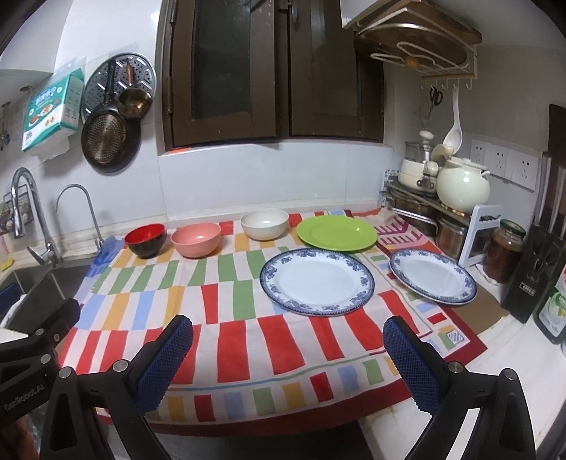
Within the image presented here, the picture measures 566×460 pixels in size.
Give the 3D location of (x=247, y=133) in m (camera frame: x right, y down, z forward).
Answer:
(-0.090, -0.247, 0.555)

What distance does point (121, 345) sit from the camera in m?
0.252

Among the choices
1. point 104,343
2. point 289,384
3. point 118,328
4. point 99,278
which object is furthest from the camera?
point 99,278

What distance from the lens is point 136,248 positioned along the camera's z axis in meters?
0.445

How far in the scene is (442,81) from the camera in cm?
41.8

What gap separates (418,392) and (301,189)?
625 millimetres

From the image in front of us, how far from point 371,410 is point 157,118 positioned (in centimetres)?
74.7

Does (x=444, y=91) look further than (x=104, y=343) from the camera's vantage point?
Yes

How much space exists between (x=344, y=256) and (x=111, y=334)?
45.6cm

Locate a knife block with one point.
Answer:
(540, 260)

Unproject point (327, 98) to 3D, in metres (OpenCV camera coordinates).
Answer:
(0.134, -0.409, 0.626)

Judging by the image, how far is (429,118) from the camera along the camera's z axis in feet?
1.727

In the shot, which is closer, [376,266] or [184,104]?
[376,266]

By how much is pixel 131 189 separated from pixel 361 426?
0.721 meters

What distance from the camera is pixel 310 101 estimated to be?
0.615m

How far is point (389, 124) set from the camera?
2.137ft

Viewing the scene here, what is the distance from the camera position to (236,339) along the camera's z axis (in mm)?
284

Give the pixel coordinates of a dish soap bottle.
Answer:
[563, 290]

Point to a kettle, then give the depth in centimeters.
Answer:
(461, 188), 38.0 centimeters

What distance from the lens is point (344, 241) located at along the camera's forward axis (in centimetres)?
53.6
